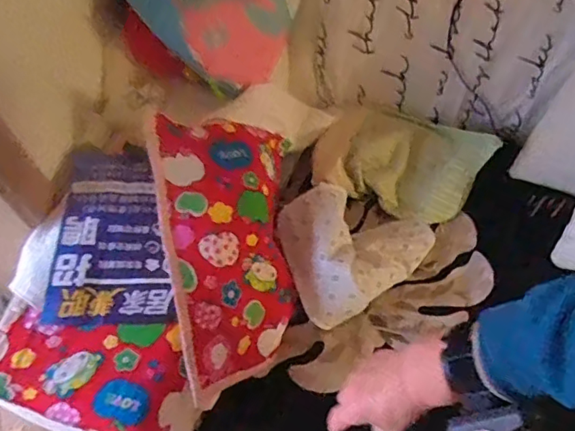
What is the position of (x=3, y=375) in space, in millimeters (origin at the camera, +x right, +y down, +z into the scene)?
(-374, 210, 715)

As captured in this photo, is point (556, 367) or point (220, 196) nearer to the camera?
point (556, 367)

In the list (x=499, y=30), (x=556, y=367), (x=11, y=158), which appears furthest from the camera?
(x=499, y=30)

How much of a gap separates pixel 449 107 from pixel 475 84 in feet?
0.21

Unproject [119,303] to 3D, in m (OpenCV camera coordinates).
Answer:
(-0.232, 0.121, 0.751)

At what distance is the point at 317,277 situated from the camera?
839 millimetres

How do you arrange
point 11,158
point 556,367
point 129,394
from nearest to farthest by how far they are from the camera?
point 556,367 < point 129,394 < point 11,158

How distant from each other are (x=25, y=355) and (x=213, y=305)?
0.838 feet

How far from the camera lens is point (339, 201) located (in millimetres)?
918

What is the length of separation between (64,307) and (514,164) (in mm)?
828

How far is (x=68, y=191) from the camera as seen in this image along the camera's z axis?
83.0 centimetres

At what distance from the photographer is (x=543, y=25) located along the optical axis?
93.8 cm

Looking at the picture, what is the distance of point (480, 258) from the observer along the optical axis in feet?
3.09

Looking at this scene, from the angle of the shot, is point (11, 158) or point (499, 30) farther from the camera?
point (499, 30)

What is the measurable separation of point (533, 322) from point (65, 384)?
57.5 centimetres

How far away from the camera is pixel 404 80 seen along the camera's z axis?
103.9 centimetres

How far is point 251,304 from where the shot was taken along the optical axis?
820 millimetres

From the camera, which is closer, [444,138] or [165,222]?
[165,222]

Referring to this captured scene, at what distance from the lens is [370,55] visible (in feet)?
3.34

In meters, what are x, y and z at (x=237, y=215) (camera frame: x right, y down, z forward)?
(-0.076, 0.001, 0.826)

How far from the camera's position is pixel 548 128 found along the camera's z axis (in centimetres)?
101.9

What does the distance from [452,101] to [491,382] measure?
0.72 meters

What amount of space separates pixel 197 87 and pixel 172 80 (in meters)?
0.06
